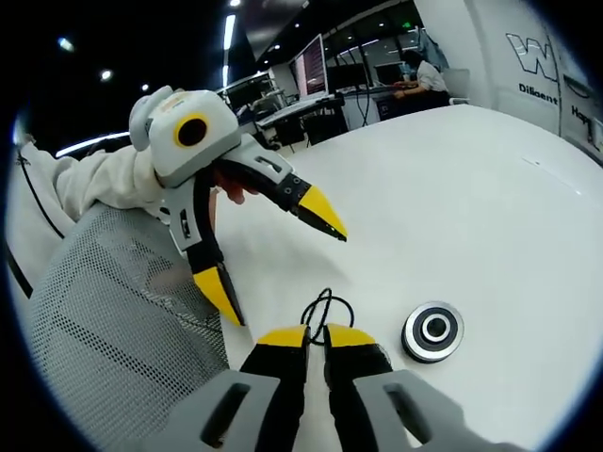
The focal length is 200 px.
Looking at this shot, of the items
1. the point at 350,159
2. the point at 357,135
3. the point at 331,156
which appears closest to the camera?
the point at 350,159

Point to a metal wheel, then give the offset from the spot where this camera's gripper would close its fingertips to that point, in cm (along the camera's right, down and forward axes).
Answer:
(433, 330), offset (7.3, -0.1, -3.0)

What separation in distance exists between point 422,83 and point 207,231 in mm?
2154

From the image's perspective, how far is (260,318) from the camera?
6.51 inches

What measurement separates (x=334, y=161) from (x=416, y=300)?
0.32m

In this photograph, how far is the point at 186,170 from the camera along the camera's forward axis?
12.7cm

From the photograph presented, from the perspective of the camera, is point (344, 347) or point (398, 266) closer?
point (344, 347)

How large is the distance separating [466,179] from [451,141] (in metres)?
0.18

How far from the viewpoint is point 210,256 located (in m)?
0.13

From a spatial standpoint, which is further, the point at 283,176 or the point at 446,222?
the point at 446,222

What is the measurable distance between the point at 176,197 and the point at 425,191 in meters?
0.28

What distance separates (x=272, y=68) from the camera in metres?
2.98

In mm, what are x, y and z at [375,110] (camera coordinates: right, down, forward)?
(630, -1160, 1583)

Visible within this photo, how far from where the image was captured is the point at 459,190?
206 mm

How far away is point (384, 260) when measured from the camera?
172mm

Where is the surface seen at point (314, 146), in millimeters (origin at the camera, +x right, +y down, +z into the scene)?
(13, -235, 513)

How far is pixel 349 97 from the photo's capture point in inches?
68.40

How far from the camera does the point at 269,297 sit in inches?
7.14
